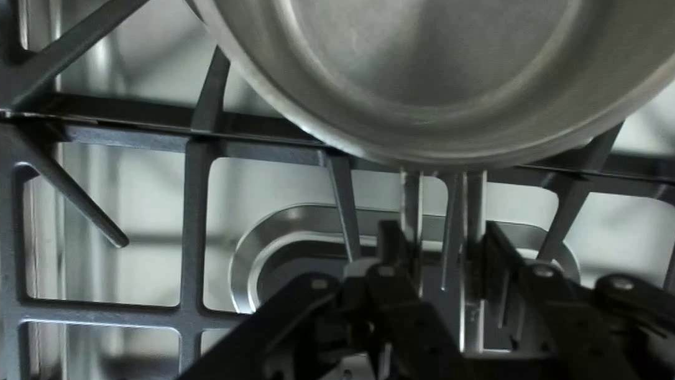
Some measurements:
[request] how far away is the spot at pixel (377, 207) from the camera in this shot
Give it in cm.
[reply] 33.5
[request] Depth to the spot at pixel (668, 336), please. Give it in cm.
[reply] 10.1
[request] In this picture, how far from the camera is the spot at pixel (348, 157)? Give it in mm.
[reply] 258
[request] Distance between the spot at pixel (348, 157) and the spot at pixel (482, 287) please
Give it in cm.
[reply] 12.3
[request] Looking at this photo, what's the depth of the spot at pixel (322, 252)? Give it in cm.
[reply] 31.2
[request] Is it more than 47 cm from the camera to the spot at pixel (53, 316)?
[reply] no
